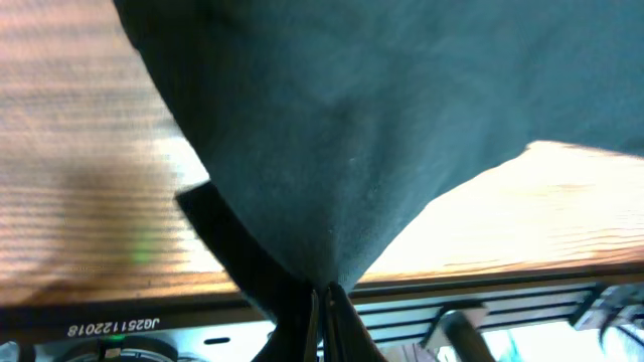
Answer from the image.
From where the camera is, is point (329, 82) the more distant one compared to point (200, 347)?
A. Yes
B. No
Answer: B
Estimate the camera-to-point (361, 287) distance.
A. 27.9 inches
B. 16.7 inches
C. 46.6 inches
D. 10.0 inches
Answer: D
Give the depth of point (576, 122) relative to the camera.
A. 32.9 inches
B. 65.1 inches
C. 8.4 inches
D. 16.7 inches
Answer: C
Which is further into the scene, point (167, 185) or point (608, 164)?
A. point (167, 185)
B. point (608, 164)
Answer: B
